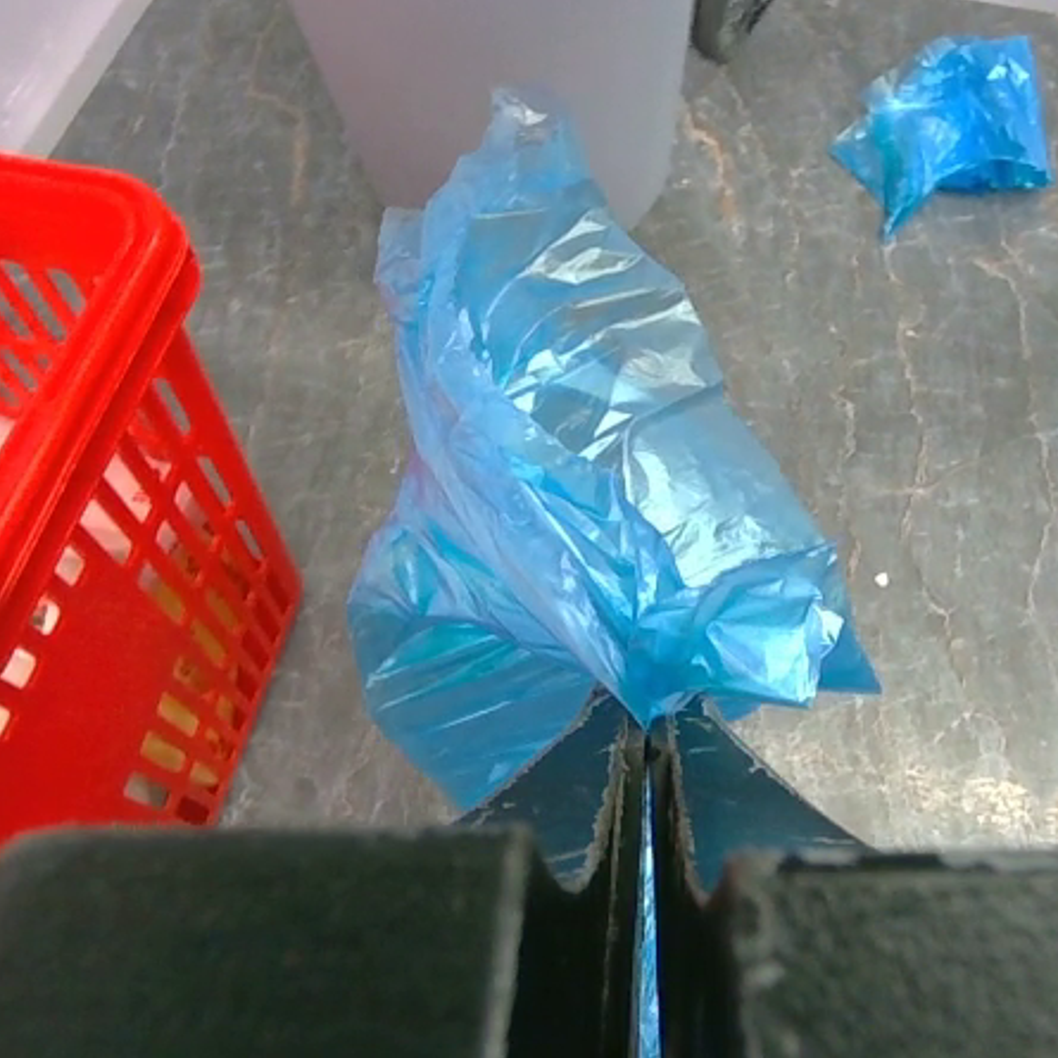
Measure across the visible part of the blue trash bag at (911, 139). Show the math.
Physical size ≈ 12.9 cm
Endpoints: (842, 163), (1038, 96)
Size in the image = sqrt((1038 - 842)^2 + (163 - 96)^2) = 207 px
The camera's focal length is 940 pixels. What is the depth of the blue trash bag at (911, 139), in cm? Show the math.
Depth = focal length * physical size / size in the image = 940 * 12.9 / 207 = 58.6 cm
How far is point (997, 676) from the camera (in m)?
0.46
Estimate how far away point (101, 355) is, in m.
0.24
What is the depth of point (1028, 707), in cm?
45.4
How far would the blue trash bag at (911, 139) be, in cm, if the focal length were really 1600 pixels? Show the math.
Depth = focal length * physical size / size in the image = 1600 * 12.9 / 207 = 99.7 cm
